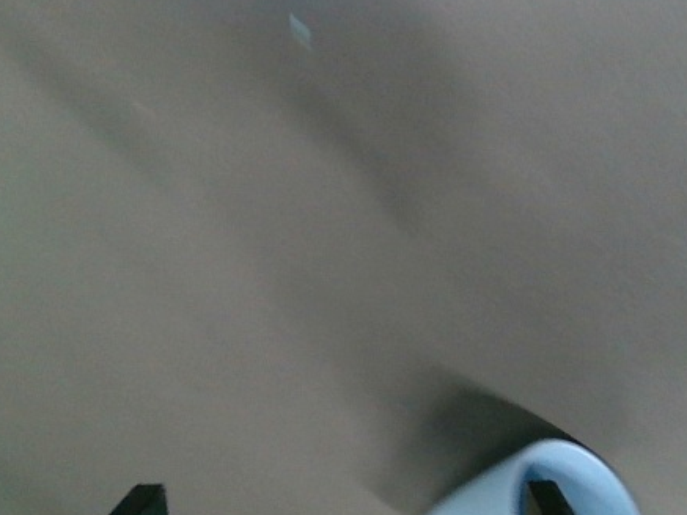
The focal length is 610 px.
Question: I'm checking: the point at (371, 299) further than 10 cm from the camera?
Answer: yes

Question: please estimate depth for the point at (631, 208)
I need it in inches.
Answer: 7.9 in

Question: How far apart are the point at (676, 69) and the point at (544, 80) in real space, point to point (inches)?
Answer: 1.5 in

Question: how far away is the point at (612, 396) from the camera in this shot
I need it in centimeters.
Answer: 24.4 cm

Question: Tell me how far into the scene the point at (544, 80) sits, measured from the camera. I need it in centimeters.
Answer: 19.1 cm

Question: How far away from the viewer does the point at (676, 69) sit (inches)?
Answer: 6.9 in

